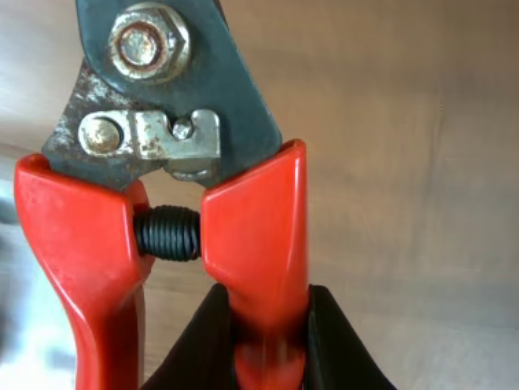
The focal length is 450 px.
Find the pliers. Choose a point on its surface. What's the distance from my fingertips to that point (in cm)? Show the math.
Where the fingertips would meet: at (268, 305), depth ≈ 9.5 cm
Pliers: at (168, 113), depth ≈ 7.9 cm
Forward = object depth - fingertip depth = 7.9 - 9.5 = -1.6 cm
Right of the fingertips ≈ -1.8 cm
Down from the fingertips ≈ -4.0 cm
Distance = √(forward² + right² + down²) = √((-1.6)² + (-1.8)² + (-4.0)²) = 4.7 cm
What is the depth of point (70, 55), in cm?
24.6
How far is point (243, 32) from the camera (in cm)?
24.6
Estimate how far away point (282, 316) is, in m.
0.078
